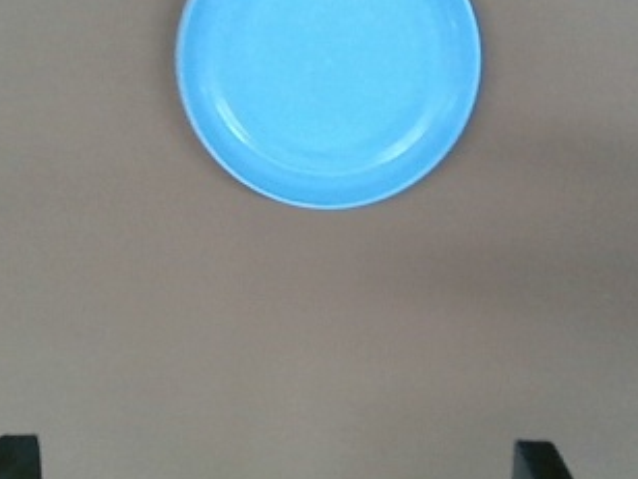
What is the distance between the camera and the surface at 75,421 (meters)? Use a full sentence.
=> The camera sees the surface at 75,421 at a depth of 0.642 m.
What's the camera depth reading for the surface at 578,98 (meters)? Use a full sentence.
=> The surface at 578,98 sits 0.548 m from the camera.
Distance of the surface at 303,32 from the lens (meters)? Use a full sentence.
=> From where the picture was taken, the surface at 303,32 is about 0.527 m away.
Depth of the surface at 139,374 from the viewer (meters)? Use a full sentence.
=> The surface at 139,374 sits 0.626 m from the camera.
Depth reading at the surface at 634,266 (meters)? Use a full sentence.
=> The depth of the surface at 634,266 is 0.595 m.
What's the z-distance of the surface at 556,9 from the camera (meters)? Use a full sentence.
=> Looking through the camera, the surface at 556,9 is about 0.525 m away.
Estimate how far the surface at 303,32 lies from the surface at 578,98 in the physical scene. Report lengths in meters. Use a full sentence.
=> The Euclidean distance from the surface at 578,98 to the surface at 303,32 measures 0.197 m.
